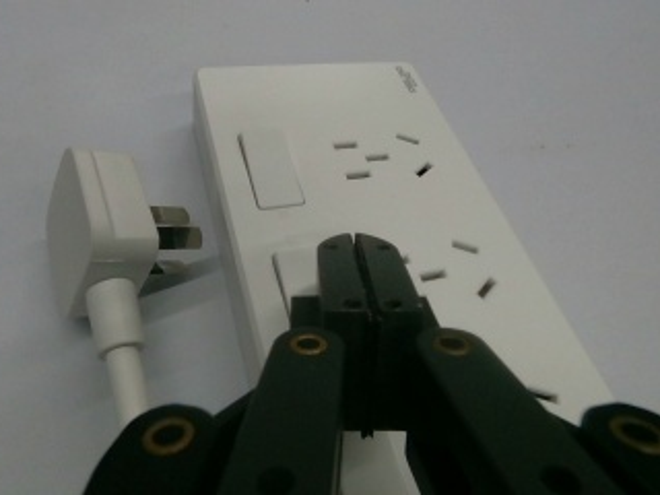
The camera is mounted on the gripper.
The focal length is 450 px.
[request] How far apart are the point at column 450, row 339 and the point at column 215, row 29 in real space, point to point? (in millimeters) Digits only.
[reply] 190
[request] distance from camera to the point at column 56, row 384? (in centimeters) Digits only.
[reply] 11.1
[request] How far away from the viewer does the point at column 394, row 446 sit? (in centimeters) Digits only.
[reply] 8.2
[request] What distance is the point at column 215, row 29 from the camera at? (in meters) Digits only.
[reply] 0.205
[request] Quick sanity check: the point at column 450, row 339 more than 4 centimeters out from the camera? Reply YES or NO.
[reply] YES
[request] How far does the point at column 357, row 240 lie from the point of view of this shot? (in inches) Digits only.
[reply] 4.0
